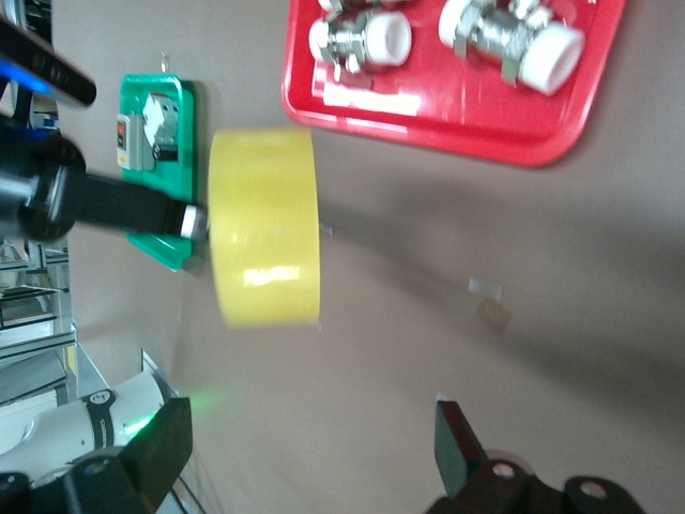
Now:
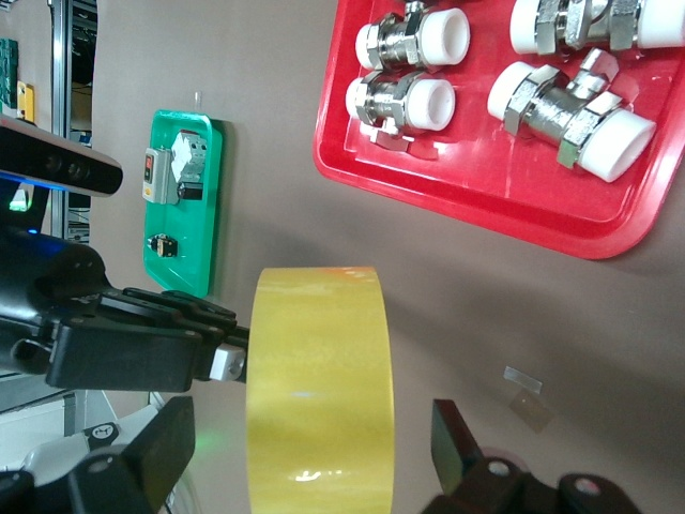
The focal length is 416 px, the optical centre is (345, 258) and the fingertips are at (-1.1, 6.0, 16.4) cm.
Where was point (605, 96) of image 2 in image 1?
[539, 13]
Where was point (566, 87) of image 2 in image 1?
[508, 8]
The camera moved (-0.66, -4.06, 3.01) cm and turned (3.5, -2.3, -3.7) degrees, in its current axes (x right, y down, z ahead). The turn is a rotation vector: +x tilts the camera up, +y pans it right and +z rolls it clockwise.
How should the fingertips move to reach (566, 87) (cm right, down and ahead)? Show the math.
Same point in image 1: (508, 8)
Lens distortion: small
With the camera's turn undone = (508, 8) rotated by (-3.5, 2.3, 3.7) degrees = (537, 49)
Shift in y = 49 - 87 = -38 px
Pixels from centre = 49 - 258 = -209 px
Depth = (focal length * move down - pixels from centre * move ahead) / shift = (416 * (-4.06) - (-209) * 3.01) / (-38) = (-1688.96 - (-629.09)) / (-38) = -1059.87 / (-38) = 27.9 cm
Right of the camera ≈ 15.1 cm
Down from the camera ≈ -11.7 cm
From the fingertips = (right, down, depth) - fingertips = (15.1, -11.7, 27.9) - (-1.1, 6.0, 16.4) = (16.2, -17.7, 11.5) cm
If I closed now, would that point be between the fingertips? no
